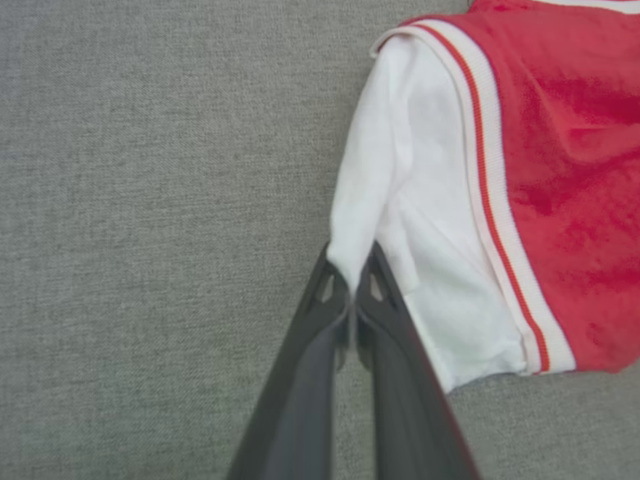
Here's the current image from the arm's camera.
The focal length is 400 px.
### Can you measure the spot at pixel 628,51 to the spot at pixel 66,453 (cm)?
I'd say 28.3 cm.

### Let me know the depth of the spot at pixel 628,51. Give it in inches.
About 7.0 in from the camera.

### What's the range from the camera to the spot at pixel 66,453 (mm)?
128 mm from the camera.

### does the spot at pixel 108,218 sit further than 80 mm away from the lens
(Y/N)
Y

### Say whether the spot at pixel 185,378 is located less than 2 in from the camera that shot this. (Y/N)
N

